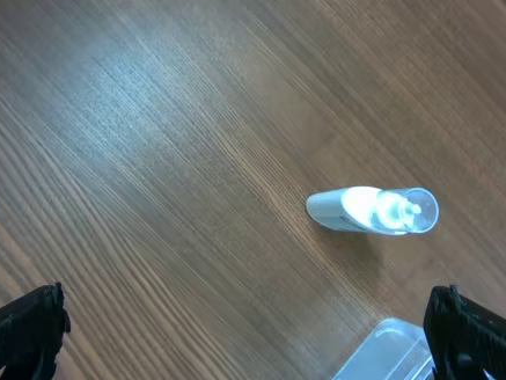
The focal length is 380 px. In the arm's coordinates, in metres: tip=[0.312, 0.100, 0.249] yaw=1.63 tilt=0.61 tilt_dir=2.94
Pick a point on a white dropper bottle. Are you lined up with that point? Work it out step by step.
White dropper bottle: at (360, 207)
Going straight down, the gripper lands at: (195, 244)
Gap right in the image ≈ 0.117 m
Gap up in the image ≈ 0.033 m
Image right, in the arm's axes = (cos(yaw), sin(yaw)) = (cos(1.63), sin(1.63)) = (-0.059, 0.998)
Image up, in the arm's axes = (-sin(yaw), cos(yaw)) = (-0.998, -0.059)
Move = gap right * image right + gap up * image up = 0.117 * (-0.059, 0.998) + 0.033 * (-0.998, -0.059) = (-0.040, 0.115) m
Goal = tip + move = (0.312, 0.100) + (-0.040, 0.115) = (0.272, 0.215) m
Length of the move = sqrt((-0.040)^2 + 0.115^2) = 0.122 m
Lined up (within 0.02 m)? 0.122 >= 0.02, so no
